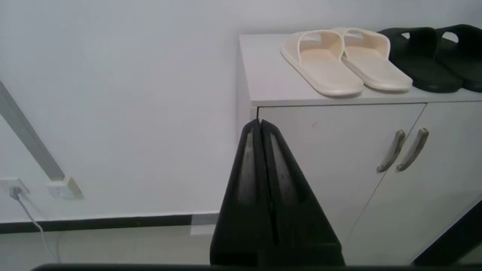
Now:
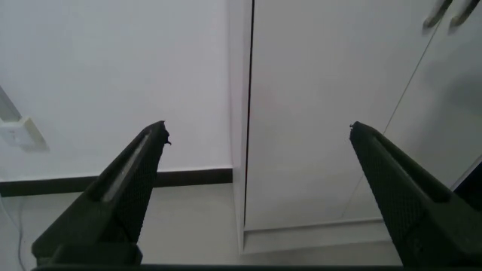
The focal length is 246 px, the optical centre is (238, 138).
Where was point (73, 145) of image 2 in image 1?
[104, 196]
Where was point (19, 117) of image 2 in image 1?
[63, 176]
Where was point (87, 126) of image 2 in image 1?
[117, 183]
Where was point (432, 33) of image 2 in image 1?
[383, 175]
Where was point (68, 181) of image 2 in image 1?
[98, 220]
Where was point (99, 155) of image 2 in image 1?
[125, 202]
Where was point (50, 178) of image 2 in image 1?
[83, 218]
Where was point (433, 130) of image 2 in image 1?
[391, 219]
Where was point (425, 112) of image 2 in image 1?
[383, 211]
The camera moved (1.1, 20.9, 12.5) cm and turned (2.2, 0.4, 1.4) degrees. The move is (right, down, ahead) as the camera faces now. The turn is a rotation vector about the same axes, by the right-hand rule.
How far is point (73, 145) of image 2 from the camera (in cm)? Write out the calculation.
Same point in image 1: (104, 196)
Lens distortion: small
Without the rotation = (104, 196) rotated by (-2.2, -0.4, -1.4) degrees = (102, 210)
Disparity in y = 210 - 145 = 65 px
Pixels from centre = 210 - 138 = 72 px
Depth = (focal length · move down - pixels from centre · move ahead) / disparity = (246 · 20.9 - 72 · 12.5) / 65 = (5141.4 - 900) / 65 = 4241.4 / 65 = 65.3 cm
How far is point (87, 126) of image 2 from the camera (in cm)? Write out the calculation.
Same point in image 1: (117, 183)
Lens distortion: small
Without the rotation = (117, 183) rotated by (-2.2, -0.4, -1.4) degrees = (115, 196)
Disparity in y = 196 - 126 = 70 px
Pixels from centre = 196 - 138 = 58 px
Depth = (focal length · move down - pixels from centre · move ahead) / disparity = (246 · 20.9 - 58 · 12.5) / 70 = (5141.4 - 725) / 70 = 4416.4 / 70 = 63.1 cm
